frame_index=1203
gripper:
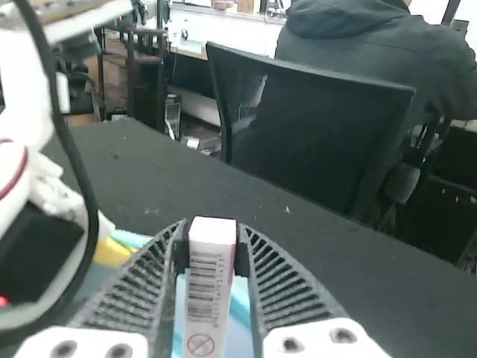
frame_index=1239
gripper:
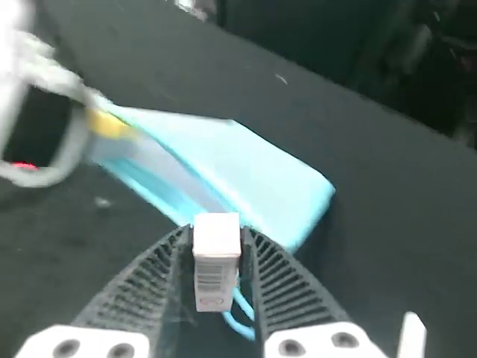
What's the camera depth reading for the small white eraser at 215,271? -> 13 cm
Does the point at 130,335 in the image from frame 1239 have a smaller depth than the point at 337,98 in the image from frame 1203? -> yes
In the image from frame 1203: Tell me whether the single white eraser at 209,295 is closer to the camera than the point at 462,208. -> yes
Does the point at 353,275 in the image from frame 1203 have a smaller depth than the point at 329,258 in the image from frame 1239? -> no
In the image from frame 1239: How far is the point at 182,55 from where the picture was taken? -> 44 cm
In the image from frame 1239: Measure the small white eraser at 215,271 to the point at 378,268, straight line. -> 21 cm
